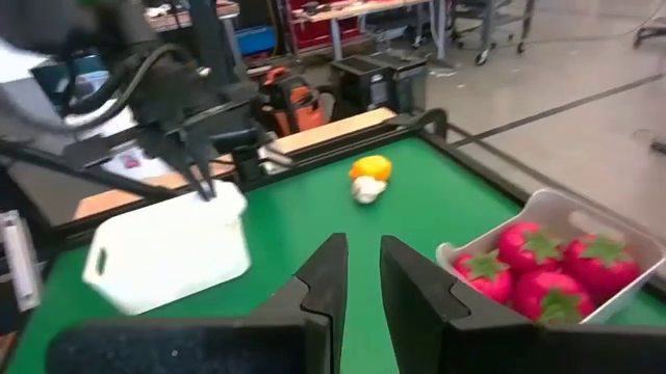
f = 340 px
Q1. Work out how far pixel [518, 126] is from the camera's viewpoint. Reply in plain English.
A1. Somewhere near 2.43 m.

Q2. I need to know which is nearer the camera, pixel [472, 133] or pixel [560, 212]. Reply in plain English.
A2. Pixel [560, 212] is closest.

Q3. Q: distance between pixel [518, 126] and pixel [472, 133]? Reply in plain English.
A3. Best guess: 0.34 m.

Q4. From where this photo was taken, how far away is pixel [80, 42]? Reply in plain English.
A4. I'd say 0.25 m.

